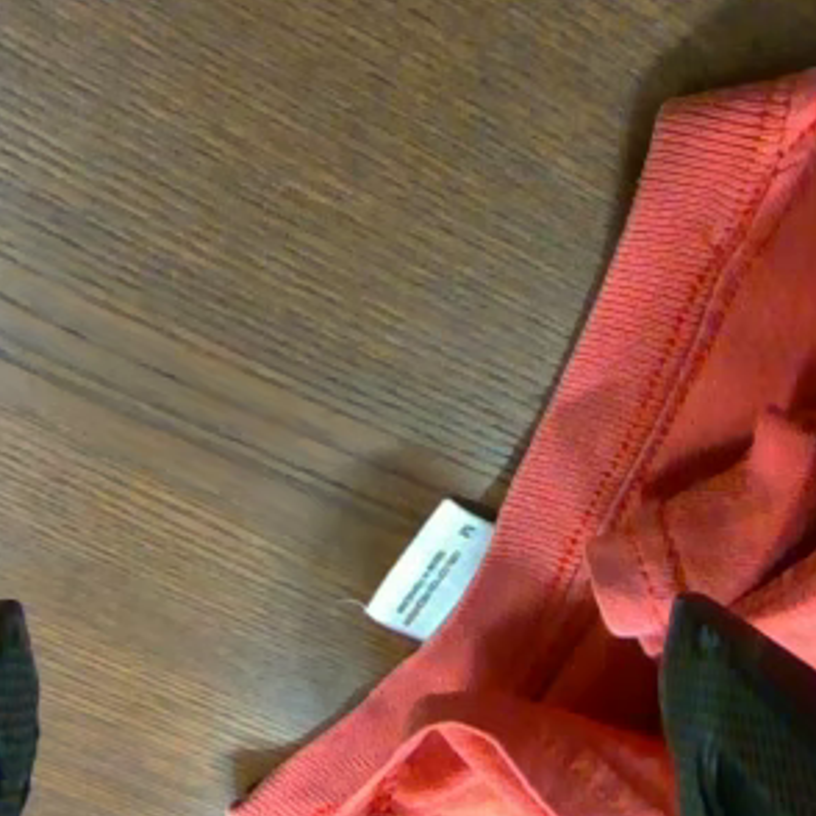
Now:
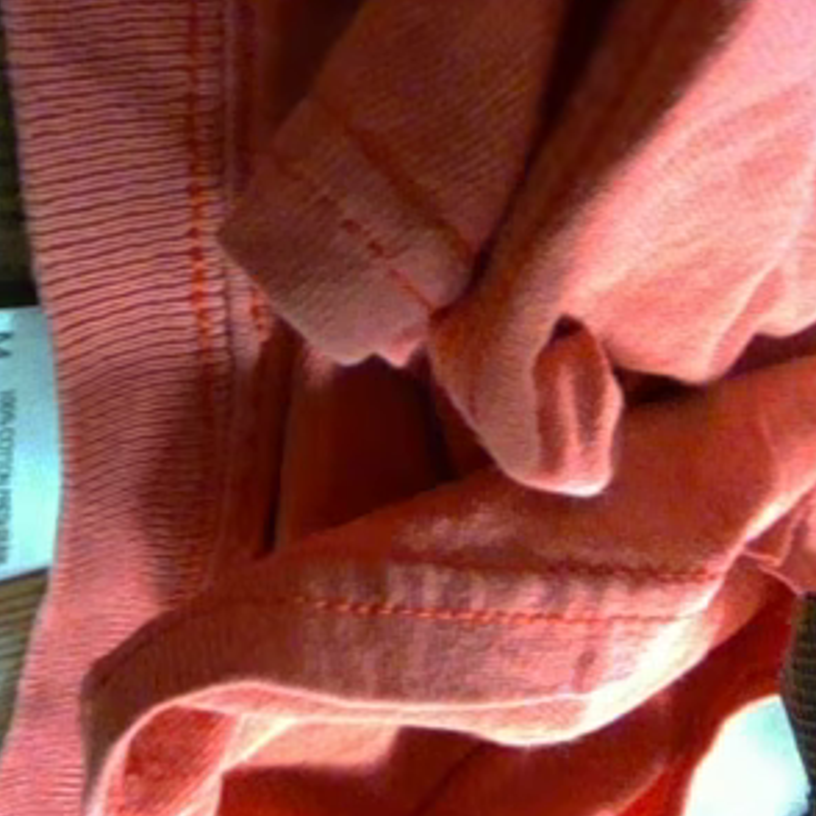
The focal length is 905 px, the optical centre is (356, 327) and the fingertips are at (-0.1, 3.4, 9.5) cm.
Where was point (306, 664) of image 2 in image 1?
[519, 757]
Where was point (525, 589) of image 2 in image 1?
out of view
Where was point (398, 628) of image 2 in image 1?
[572, 779]
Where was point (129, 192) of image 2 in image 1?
[559, 499]
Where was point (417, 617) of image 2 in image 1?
[585, 782]
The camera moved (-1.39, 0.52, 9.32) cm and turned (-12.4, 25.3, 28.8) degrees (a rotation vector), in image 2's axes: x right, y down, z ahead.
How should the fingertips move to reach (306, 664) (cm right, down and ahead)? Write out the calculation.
Same point in image 1: (519, 757)
Lens distortion: small
Corrected for the turn = (519, 757) rotated by (12.4, -25.3, -28.8) degrees = (257, 512)
Disparity in y = 512 - 664 = -152 px
Pixels from centre = 512 - 327 = 185 px
Depth = (focal length · move down - pixels from centre · move ahead) / disparity = (905 · 0.52 - 185 · 9.32) / (-152) = (470.6 - 1724.2) / (-152) = -1253.6 / (-152) = 8.2 cm
Right of the camera = (x - centre x) · depth / focal length = (306 - 356) · 8.2 / 905 = -0.5 cm
Down from the camera = (y - centre y) · depth / focal length = (664 - 327) · 8.2 / 905 = 3.1 cm
From the fingertips = (right, down, depth) - fingertips = (-0.5, 3.1, 8.2) - (-0.1, 3.4, 9.5) = (-0.4, -0.3, -1.3) cm
If I closed now, would that point be between the fingertips? yes
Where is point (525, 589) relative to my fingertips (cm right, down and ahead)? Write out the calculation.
Same point in image 1: out of view, so can't triangulate
Estimated depth ≈ 10.3 cm
Right of the camera = (x - centre x) · depth / focal length = (525 - 356) · 10.3 / 905 = 1.9 cm
Down from the camera = (y - centre y) · depth / focal length = (589 - 327) · 10.3 / 905 = 3.0 cm
From the fingertips = (right, down, depth) - fingertips = (1.9, 3.0, 10.3) - (-0.1, 3.4, 9.5) = (2.0, -0.4, 0.8) cm
If I closed now, would that point be between the fingertips? maybe
